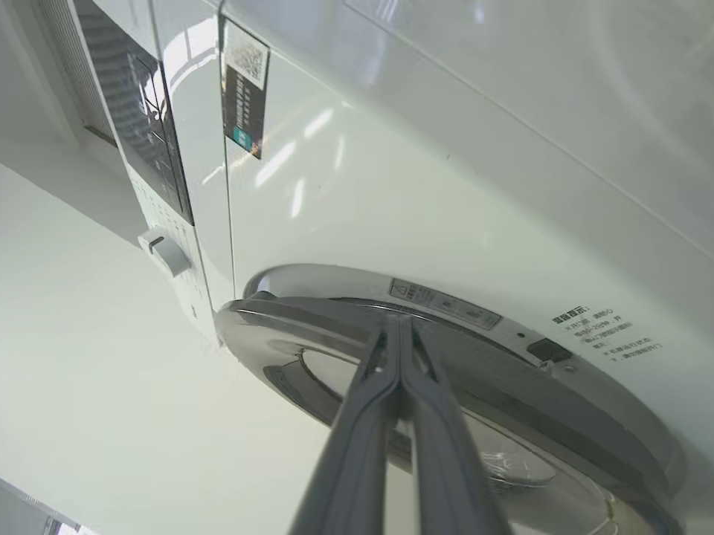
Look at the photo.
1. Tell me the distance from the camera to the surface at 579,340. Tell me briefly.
0.163 m from the camera.
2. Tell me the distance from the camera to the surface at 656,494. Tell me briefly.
0.158 m from the camera.
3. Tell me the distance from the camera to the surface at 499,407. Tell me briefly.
0.162 m from the camera.
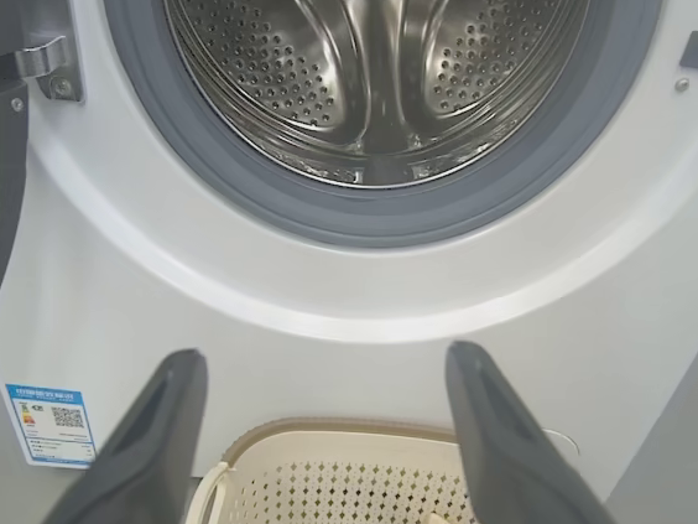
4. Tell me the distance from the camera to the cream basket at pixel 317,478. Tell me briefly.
0.534 m from the camera.
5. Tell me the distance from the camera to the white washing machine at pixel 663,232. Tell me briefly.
0.419 m from the camera.
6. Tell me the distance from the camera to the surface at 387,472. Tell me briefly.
0.536 m from the camera.
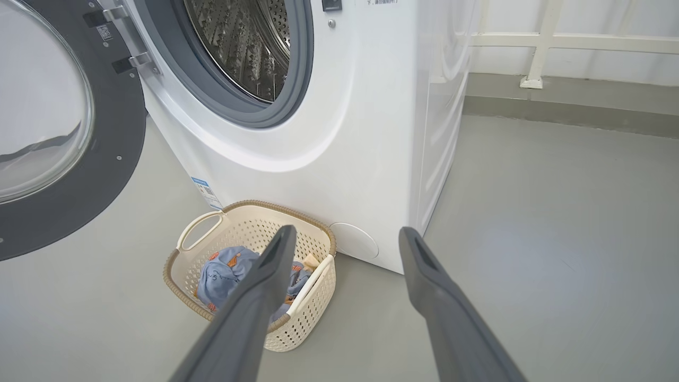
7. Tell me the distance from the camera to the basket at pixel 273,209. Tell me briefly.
0.529 m from the camera.
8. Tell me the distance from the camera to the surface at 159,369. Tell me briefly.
0.424 m from the camera.
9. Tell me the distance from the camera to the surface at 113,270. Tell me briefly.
0.615 m from the camera.
